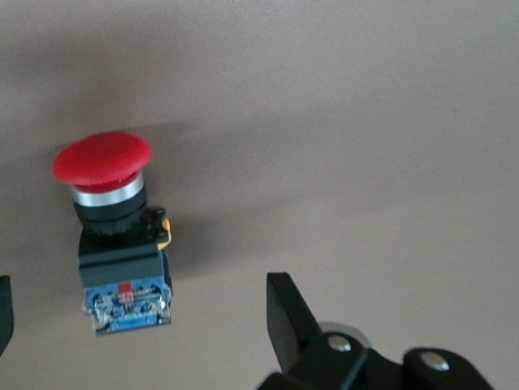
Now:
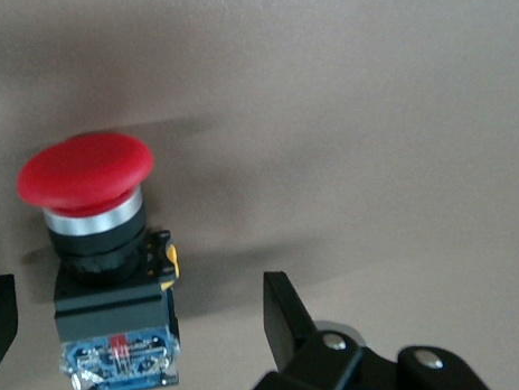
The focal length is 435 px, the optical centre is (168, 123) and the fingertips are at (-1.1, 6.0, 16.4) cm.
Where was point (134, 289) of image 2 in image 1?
[137, 248]
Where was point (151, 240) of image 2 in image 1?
[150, 215]
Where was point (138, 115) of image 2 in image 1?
[141, 119]
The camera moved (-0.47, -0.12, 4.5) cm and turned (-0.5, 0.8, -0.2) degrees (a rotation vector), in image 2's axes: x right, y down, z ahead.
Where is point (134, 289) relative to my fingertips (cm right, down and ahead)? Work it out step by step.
Match in image 1: (137, 248)
Lens distortion: small
Without the rotation = (137, 248) rotated by (0.5, -0.8, 0.2) degrees = (131, 244)
Shift in y = 244 - 289 = -45 px
Pixels from centre = 244 - 123 = 121 px
Depth = (focal length * move down - pixels from centre * move ahead) / shift = (435 * (-0.12) - 121 * 4.5) / (-45) = (-52.2 - 544.5) / (-45) = -596.7 / (-45) = 13.3 cm
Right of the camera = (x - centre x) * depth / focal length = (134 - 168) * 13.3 / 435 = -1.0 cm
Down from the camera = (y - centre y) * depth / focal length = (289 - 123) * 13.3 / 435 = 5.1 cm
From the fingertips = (right, down, depth) - fingertips = (-1.0, 5.1, 13.3) - (-1.1, 6.0, 16.4) = (0.1, -0.9, -3.1) cm
Is that point where the fingertips would close? maybe
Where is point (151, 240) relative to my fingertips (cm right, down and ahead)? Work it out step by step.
Match in image 1: (150, 215)
Lens distortion: small
Without the rotation = (150, 215) rotated by (0.5, -0.8, 0.2) degrees = (144, 211)
Shift in y = 211 - 240 = -29 px
Pixels from centre = 211 - 123 = 88 px
Depth = (focal length * move down - pixels from centre * move ahead) / shift = (435 * (-0.12) - 88 * 4.5) / (-29) = (-52.2 - 396) / (-29) = -448.2 / (-29) = 15.5 cm
Right of the camera = (x - centre x) * depth / focal length = (151 - 168) * 15.5 / 435 = -0.6 cm
Down from the camera = (y - centre y) * depth / focal length = (240 - 123) * 15.5 / 435 = 4.2 cm
From the fingertips = (right, down, depth) - fingertips = (-0.6, 4.2, 15.5) - (-1.1, 6.0, 16.4) = (0.5, -1.8, -0.9) cm
Is that point where the fingertips would close? no
